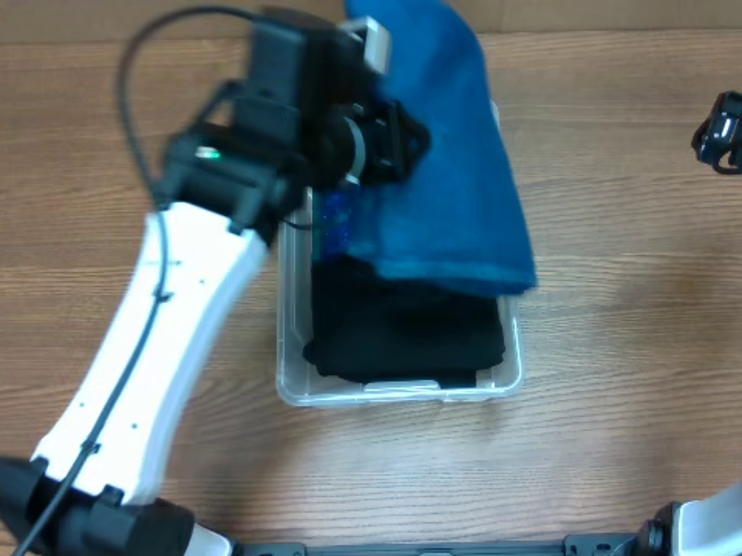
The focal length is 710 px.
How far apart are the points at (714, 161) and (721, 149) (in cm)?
1.3
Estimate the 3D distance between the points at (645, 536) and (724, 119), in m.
0.42
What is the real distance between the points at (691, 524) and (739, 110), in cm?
38.6
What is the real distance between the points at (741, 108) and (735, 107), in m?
0.006
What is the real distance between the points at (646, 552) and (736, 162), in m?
0.39
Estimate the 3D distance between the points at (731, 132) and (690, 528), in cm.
37.0
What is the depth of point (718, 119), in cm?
65.3
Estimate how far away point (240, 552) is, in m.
0.71
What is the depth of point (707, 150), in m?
0.66
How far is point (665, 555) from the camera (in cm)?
68.6
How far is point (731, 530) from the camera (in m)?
0.57
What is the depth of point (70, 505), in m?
0.45
